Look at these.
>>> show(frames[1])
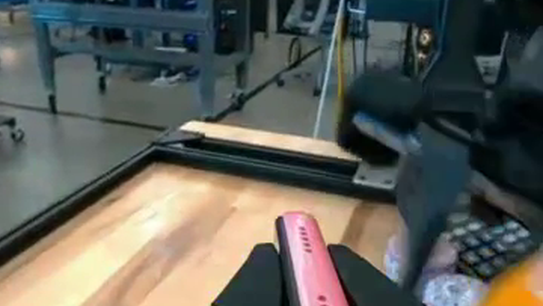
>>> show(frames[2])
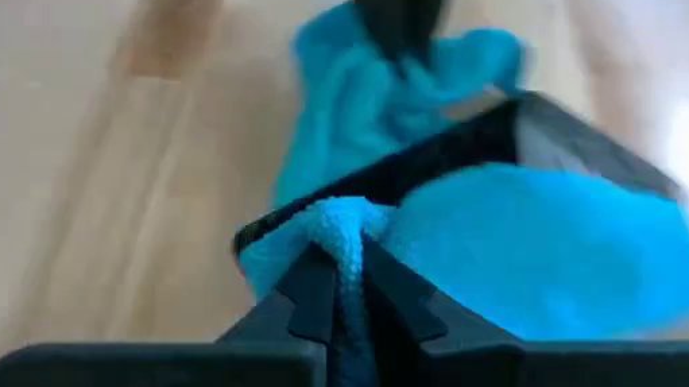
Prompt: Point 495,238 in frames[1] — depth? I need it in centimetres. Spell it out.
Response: fifty-one centimetres

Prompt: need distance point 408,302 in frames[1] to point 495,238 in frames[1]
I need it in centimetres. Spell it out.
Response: forty-nine centimetres

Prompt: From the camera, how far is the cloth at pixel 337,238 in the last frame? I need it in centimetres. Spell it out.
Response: nine centimetres

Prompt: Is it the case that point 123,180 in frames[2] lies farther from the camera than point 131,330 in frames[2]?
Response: yes

